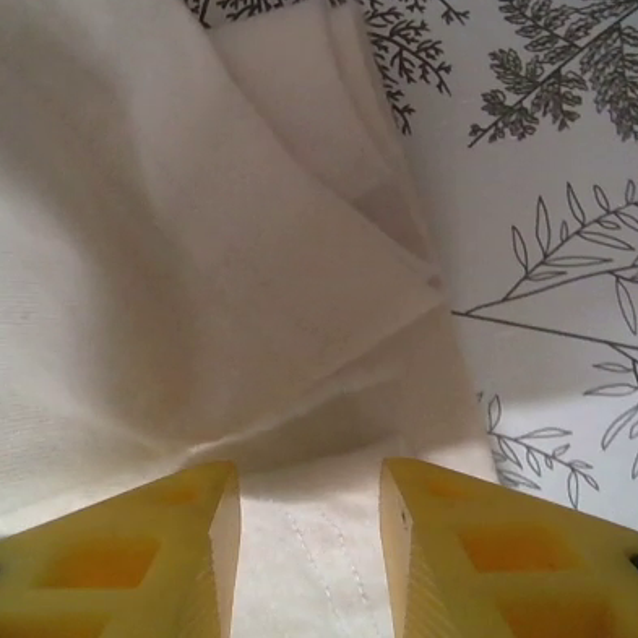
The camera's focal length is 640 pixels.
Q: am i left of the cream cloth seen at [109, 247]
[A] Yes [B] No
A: B
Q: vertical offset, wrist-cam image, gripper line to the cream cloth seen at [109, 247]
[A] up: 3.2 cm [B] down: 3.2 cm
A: A
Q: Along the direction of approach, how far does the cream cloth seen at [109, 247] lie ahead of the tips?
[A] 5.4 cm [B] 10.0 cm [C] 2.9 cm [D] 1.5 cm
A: D
